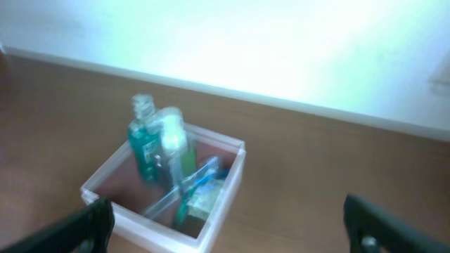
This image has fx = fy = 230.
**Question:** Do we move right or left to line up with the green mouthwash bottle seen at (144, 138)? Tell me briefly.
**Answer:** My answer: left.

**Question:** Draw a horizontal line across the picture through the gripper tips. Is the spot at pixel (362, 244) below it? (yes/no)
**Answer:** Yes.

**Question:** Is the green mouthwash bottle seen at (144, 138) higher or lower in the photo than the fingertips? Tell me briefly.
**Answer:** In the photo, the green mouthwash bottle seen at (144, 138) appears higher than the fingertips.

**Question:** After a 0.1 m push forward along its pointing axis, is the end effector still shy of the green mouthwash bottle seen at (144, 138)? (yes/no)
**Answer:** Yes

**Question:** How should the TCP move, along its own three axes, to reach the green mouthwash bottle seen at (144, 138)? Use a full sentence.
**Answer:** Move 0.135 m to the left, 0.109 m down and 0.271 m forward.

